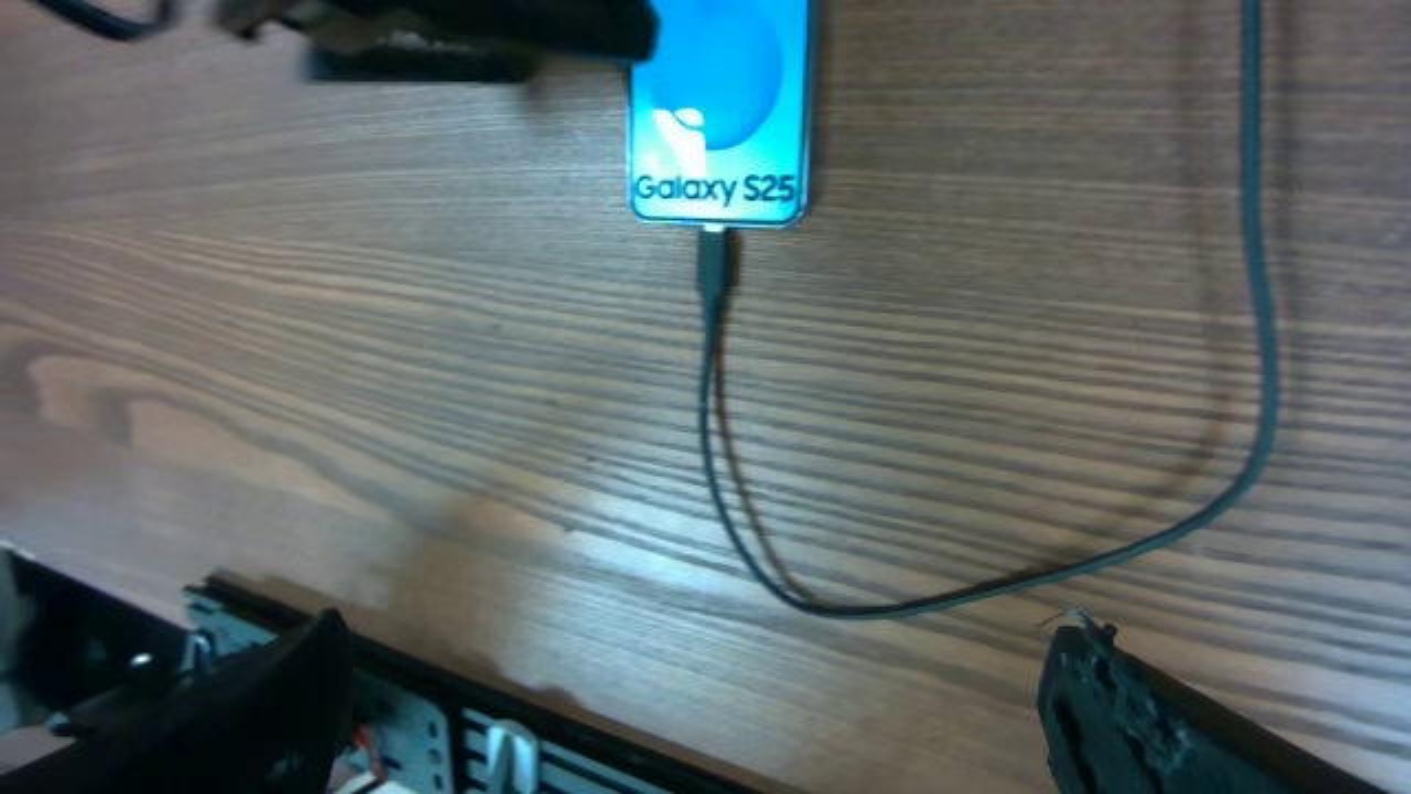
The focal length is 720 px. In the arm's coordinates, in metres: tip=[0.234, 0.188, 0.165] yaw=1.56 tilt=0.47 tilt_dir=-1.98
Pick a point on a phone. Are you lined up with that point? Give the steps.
Phone: at (722, 87)
Spot straight below the gripper: (914, 380)
Offset right in the picture ~ -0.070 m
Offset up in the picture ~ 0.099 m
Picture right, in the arm's axes = (cos(yaw), sin(yaw)) = (cos(1.56), sin(1.56)) = (0.011, 1.000)
Picture up, in the arm's axes = (-sin(yaw), cos(yaw)) = (-1.000, 0.011)
Move = offset right * picture right + offset up * picture up = -0.070 * (0.011, 1.000) + 0.099 * (-1.000, 0.011) = (-0.100, -0.069) m
Target = tip + move = (0.234, 0.188) + (-0.100, -0.069) = (0.134, 0.119) m
Distance to move = sqrt((-0.100)**2 + (-0.069)**2) = 0.121 m
Lined up (within 0.02 m)? 0.121 >= 0.02, so no
